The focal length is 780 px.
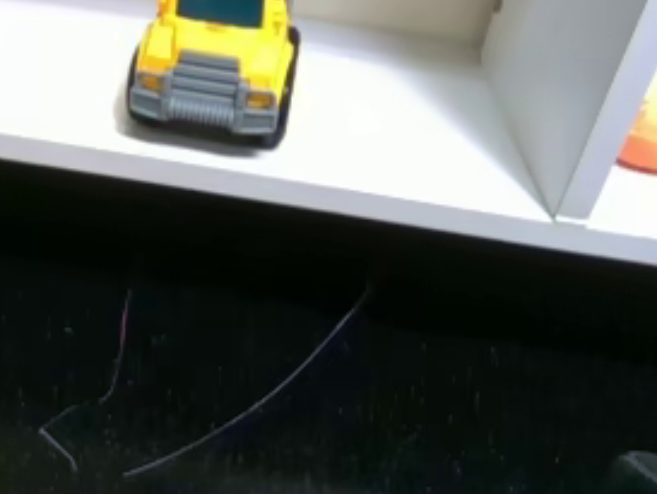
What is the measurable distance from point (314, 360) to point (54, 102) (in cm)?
16.0

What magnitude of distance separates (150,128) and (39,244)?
0.375 feet

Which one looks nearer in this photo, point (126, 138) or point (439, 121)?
point (126, 138)

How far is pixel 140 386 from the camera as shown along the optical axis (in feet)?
1.033

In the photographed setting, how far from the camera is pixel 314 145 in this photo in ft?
1.061

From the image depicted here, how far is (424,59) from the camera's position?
0.431 metres

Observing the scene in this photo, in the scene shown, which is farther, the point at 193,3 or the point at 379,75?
the point at 379,75

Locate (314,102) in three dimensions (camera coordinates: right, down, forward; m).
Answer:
(-0.008, -0.066, 0.362)

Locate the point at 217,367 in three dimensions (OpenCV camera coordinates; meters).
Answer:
(-0.048, 0.052, 0.335)

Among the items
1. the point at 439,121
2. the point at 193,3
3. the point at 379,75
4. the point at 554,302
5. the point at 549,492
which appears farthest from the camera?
the point at 554,302

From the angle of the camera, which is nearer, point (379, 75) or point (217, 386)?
point (217, 386)

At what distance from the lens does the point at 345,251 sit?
42.9cm

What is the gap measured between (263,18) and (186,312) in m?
0.143

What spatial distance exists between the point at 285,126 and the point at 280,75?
29mm

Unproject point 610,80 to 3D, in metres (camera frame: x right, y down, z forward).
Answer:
(0.093, -0.056, 0.289)

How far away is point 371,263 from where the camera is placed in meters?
0.425

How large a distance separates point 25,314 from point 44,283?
2.5cm

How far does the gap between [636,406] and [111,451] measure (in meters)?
0.233

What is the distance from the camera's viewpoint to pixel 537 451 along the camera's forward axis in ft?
1.105

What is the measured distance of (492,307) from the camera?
0.415 m

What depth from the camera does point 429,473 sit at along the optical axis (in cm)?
31.3

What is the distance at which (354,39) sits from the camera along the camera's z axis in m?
0.441

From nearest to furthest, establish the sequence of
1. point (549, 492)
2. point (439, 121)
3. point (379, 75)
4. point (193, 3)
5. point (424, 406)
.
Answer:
point (193, 3), point (549, 492), point (424, 406), point (439, 121), point (379, 75)
